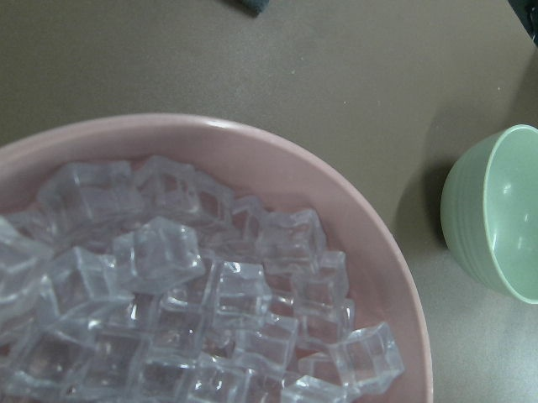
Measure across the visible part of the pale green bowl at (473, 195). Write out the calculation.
True size: about 11.0 cm
Opposite edges: (489, 137), (489, 287)
Apparent size = 287 - 137 = 150 px
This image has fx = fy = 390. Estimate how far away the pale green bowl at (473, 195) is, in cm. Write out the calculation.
Distance = focal length * true size / apparent size = 390 * 11.0 / 150 = 28.6 cm
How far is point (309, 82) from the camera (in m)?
0.27
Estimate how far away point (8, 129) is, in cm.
17.5
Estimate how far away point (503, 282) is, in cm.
26.5
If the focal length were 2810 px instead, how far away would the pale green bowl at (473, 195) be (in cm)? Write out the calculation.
Distance = focal length * true size / apparent size = 2810 * 11.0 / 150 = 206.1 cm
